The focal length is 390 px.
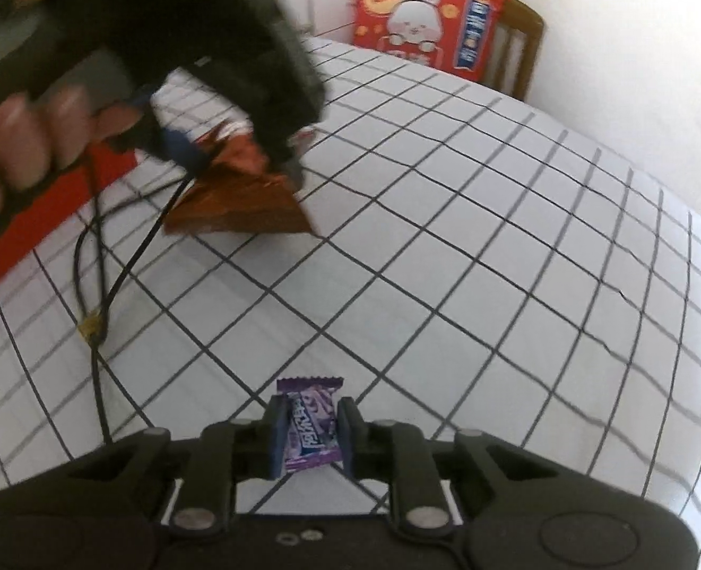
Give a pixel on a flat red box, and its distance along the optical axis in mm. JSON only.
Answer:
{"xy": [29, 227], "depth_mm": 223}

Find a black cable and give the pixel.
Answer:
(98,291)

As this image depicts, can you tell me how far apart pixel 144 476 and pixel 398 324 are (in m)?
0.157

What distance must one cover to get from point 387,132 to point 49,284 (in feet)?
0.939

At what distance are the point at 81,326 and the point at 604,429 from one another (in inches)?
11.69

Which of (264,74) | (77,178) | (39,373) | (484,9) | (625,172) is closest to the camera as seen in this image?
(264,74)

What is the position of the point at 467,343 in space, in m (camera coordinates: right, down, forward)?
(0.061, 0.030, 0.197)

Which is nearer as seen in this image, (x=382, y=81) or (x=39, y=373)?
(x=39, y=373)

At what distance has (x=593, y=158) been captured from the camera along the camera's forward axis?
313mm

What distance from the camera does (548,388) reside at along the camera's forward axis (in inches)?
7.17

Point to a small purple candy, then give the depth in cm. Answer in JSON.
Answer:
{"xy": [311, 431], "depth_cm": 12.4}

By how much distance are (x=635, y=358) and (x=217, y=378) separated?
0.789ft

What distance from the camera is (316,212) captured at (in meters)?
0.253

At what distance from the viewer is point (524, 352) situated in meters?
0.195

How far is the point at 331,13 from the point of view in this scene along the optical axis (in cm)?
79.6

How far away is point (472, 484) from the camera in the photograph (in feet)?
0.235

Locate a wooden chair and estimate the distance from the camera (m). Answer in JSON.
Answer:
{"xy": [524, 41], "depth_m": 0.720}

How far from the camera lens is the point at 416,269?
226mm

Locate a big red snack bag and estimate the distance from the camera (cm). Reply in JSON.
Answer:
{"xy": [422, 25], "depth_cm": 77.4}

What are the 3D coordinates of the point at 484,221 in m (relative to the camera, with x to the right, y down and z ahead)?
(0.090, -0.043, 0.252)

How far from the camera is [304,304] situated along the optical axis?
0.210 meters

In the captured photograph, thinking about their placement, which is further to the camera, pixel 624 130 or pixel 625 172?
pixel 624 130

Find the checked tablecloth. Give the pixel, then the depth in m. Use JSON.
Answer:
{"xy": [481, 269], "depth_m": 0.227}
